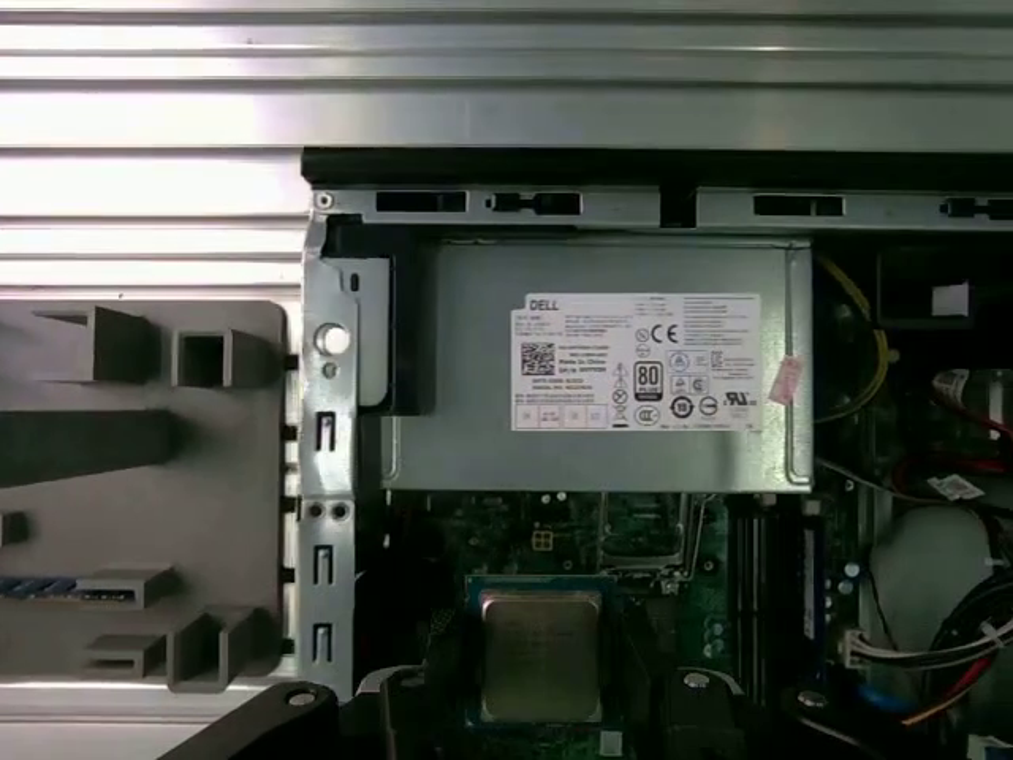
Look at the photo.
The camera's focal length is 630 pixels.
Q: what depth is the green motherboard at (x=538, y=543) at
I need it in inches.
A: It's 13 in away.
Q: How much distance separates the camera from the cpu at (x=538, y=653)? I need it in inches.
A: Depth: 6 in.
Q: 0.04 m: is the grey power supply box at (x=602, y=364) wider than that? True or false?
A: True
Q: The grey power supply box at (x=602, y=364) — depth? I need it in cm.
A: The camera is 19 cm from the grey power supply box at (x=602, y=364).
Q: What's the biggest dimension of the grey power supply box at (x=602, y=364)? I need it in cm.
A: That's around 12 cm.
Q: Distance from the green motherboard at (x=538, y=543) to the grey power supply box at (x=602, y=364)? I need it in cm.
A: I'd say 16 cm.
